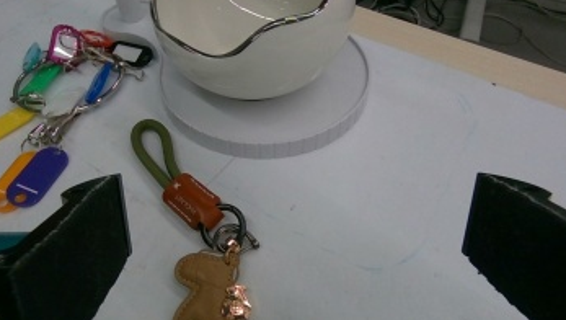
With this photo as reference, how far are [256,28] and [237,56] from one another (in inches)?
4.38

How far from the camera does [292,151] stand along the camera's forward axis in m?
0.244

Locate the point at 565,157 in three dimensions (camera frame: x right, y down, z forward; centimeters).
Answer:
(19.3, -0.1, 25.6)

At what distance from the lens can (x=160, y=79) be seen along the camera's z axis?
276 mm

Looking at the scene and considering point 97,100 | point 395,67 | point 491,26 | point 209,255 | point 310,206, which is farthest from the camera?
point 491,26

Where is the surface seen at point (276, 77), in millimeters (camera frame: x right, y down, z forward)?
(-4, -49, 213)

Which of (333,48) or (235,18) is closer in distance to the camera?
(333,48)

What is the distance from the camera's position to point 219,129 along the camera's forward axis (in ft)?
0.799

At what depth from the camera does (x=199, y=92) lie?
265mm

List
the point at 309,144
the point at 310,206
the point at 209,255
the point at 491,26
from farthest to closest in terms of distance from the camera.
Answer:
the point at 491,26 > the point at 309,144 > the point at 310,206 > the point at 209,255

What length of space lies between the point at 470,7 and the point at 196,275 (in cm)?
167.9

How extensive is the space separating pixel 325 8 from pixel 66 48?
23.1cm

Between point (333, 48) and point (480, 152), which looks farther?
point (480, 152)

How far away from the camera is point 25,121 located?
0.256m

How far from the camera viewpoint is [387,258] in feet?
0.672

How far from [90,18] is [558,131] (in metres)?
0.418

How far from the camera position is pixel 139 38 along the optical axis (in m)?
0.305

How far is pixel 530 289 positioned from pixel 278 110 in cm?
19.6

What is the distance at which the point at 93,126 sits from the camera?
258 millimetres

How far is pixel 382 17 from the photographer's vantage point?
399 mm

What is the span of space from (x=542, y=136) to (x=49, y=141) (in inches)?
13.86

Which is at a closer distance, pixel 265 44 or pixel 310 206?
pixel 265 44

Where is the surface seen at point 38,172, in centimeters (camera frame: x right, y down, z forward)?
(-16.3, 0.8, 22.3)
